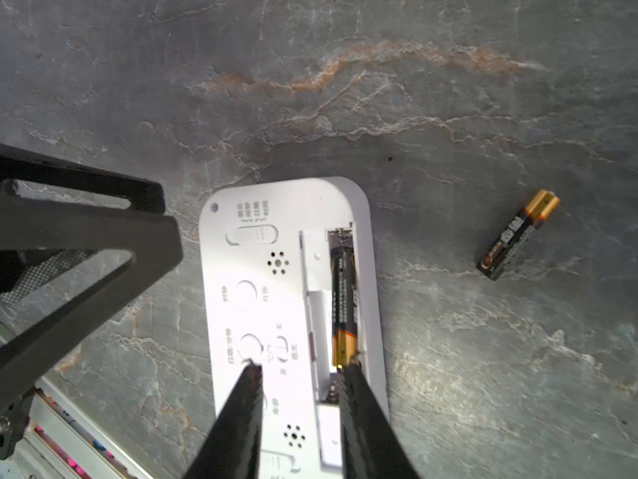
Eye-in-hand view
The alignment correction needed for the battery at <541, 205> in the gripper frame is 4.1 in to the right and 0.8 in up.
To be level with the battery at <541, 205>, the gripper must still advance 2.6 in.
